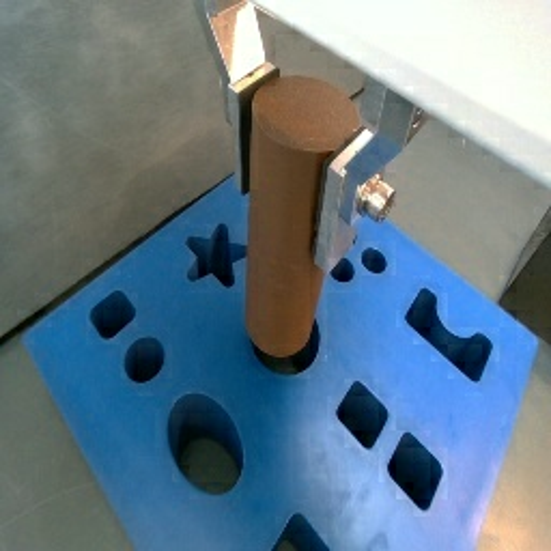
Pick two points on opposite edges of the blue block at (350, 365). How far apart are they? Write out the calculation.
Physical span ≈ 28.9 cm
Edge pixels: (39, 365), (530, 365)
Apparent span = 530 - 39 = 491 px
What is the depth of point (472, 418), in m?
0.187
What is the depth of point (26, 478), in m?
0.200
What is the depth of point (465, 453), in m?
0.177
